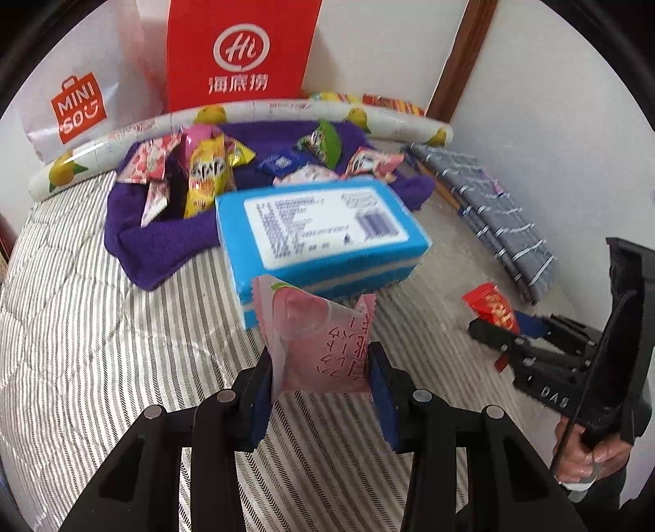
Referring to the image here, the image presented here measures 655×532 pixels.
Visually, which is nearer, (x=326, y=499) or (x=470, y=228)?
(x=326, y=499)

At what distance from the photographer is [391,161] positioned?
0.282 metres

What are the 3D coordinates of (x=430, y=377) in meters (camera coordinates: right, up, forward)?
(0.091, -0.079, 0.188)

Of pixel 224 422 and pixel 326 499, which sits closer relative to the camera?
pixel 224 422

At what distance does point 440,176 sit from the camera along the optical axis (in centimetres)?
34.9

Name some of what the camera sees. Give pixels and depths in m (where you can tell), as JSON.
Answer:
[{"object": "blue tissue pack", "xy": [319, 229], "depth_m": 0.169}, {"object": "white Miniso bag", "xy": [78, 111]}, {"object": "rolled lemon-print mat", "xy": [254, 115], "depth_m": 0.300}, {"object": "purple towel", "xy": [164, 237], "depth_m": 0.170}, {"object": "red paper bag", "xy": [242, 53]}, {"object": "pink snack packet", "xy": [319, 336], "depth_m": 0.104}]

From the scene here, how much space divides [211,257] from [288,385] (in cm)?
14.9

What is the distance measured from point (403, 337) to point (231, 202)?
0.571 ft

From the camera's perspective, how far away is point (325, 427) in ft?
0.500

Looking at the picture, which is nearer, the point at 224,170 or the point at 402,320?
the point at 224,170

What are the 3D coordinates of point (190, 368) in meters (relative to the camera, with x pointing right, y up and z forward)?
(-0.094, -0.060, 0.153)

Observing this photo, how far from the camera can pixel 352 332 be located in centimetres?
10.7

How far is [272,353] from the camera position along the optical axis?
0.099m

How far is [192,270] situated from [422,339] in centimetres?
21.0

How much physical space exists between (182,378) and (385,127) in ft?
1.652

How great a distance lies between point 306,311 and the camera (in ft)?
0.336

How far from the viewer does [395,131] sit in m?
0.426

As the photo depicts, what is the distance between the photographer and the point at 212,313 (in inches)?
7.11
